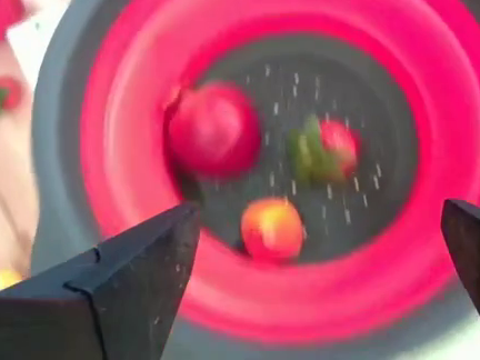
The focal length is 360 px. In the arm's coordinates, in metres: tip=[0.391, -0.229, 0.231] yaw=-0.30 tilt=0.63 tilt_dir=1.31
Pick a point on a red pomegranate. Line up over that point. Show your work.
Red pomegranate: at (215, 125)
Where the gripper would land: (321, 236)
Offset right in the image ~ -0.053 m
Offset up in the image ~ 0.052 m
Image right, in the arm's axes = (cos(yaw), sin(yaw)) = (cos(-0.30), sin(-0.30)) = (0.955, -0.296)
Image up, in the arm's axes = (-sin(yaw), cos(yaw)) = (0.296, 0.955)
Move = offset right * image right + offset up * image up = -0.053 * (0.955, -0.296) + 0.052 * (0.296, 0.955) = (-0.035, 0.065) m
Target = tip + move = (0.391, -0.229) + (-0.035, 0.065) = (0.356, -0.164) m
Distance to move = sqrt((-0.035)**2 + 0.065**2) = 0.074 m
Already lined up (within 0.02 m)? 0.074 >= 0.02, so no
